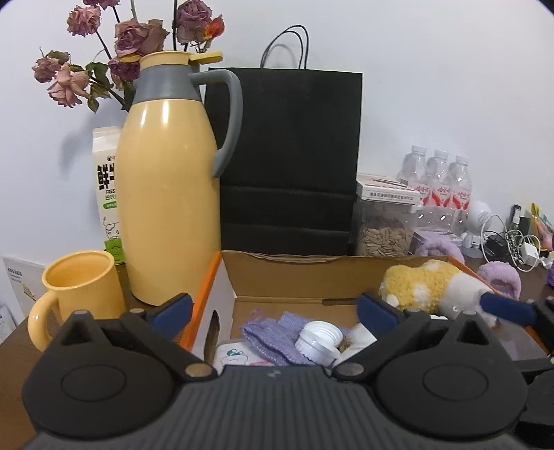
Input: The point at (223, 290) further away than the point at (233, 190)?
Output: no
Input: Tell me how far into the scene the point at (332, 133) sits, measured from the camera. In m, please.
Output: 0.377 m
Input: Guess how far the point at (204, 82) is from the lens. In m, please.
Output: 0.257 m
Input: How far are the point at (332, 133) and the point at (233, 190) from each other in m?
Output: 0.185 m
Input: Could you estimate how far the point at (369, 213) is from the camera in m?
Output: 0.413 m
